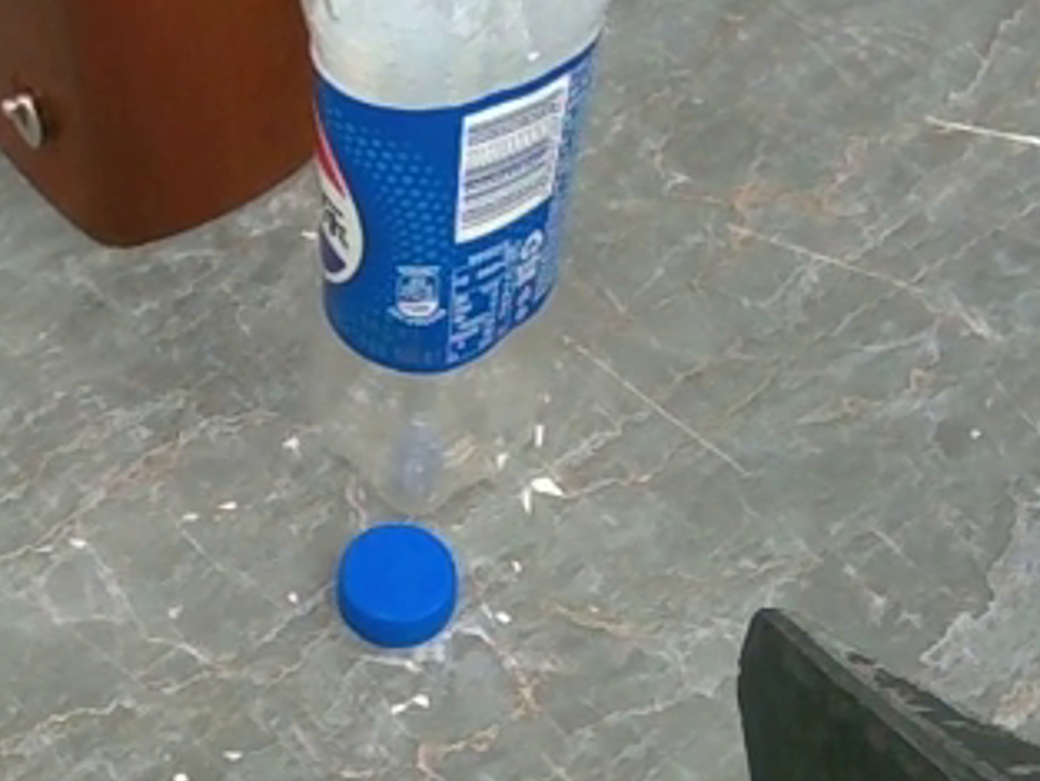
> How far does the blue wrap label at 440,177 lie from the point of view of this shot?
27.8 centimeters.
> How wide is the blue cap at 393,566, for grasping purposes?
3.0 centimeters.
> Guess how far the blue cap at 393,566 is from the lens.
35.8 centimeters.
